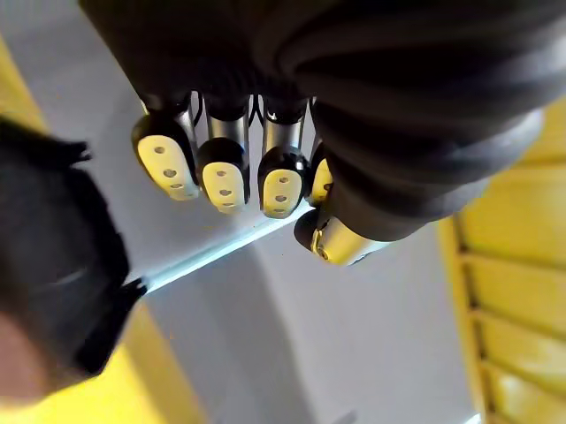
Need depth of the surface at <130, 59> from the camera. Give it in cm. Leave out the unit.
7.9
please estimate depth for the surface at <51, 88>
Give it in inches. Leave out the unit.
22.3
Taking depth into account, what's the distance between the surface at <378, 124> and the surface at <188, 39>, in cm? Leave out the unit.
5.5
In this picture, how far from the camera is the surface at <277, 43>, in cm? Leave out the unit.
6.2
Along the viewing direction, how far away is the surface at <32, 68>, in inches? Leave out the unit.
21.6
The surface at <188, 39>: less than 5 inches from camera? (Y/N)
Y.
